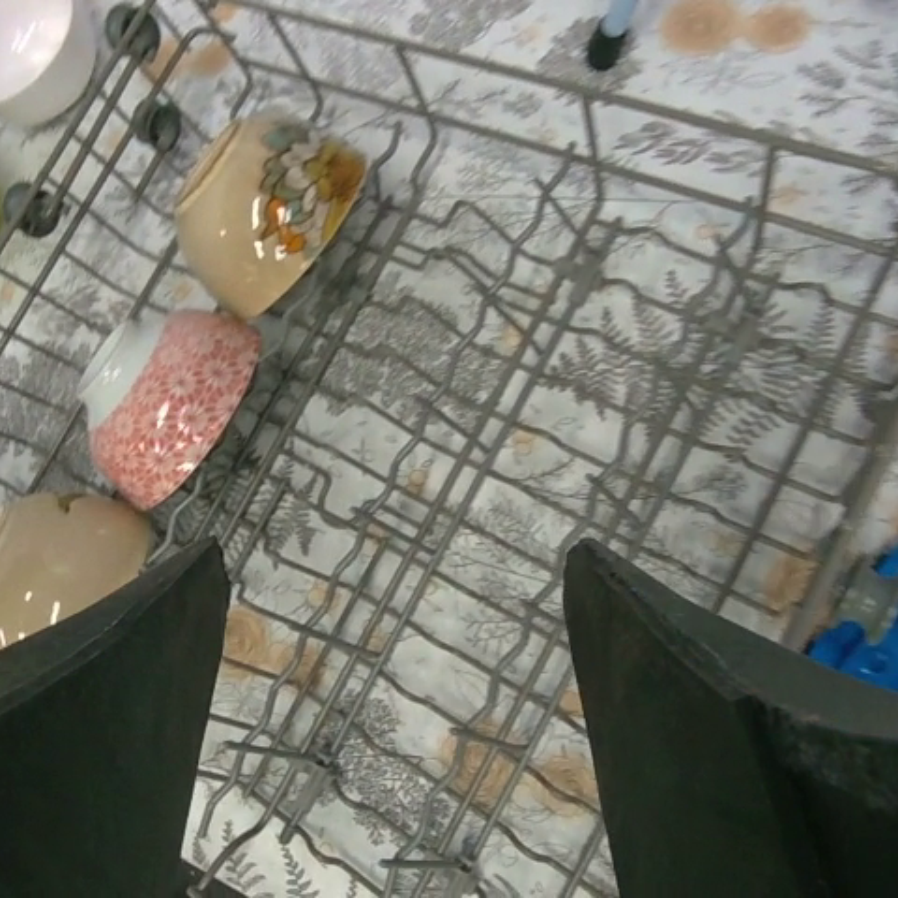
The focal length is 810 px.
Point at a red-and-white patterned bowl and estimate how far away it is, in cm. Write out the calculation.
Pixel: (165, 378)
Edge pixels: (107, 477), (209, 313)
Apparent size = sqrt((209 - 107)**2 + (477 - 313)**2) = 193 px
True size ~ 9.6 cm
Distance from the camera = focal length * true size / apparent size = 810 * 9.6 / 193 = 40.3 cm
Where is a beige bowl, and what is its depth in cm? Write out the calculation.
Pixel: (270, 191)
Edge pixels: (200, 280), (318, 133)
Apparent size = sqrt((318 - 200)**2 + (280 - 133)**2) = 189 px
True size ~ 9.5 cm
Distance from the camera = focal length * true size / apparent size = 810 * 9.5 / 189 = 40.7 cm
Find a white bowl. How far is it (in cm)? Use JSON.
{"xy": [23, 42], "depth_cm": 58.3}
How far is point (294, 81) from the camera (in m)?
0.530
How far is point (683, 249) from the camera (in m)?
0.413
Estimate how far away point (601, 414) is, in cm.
41.0
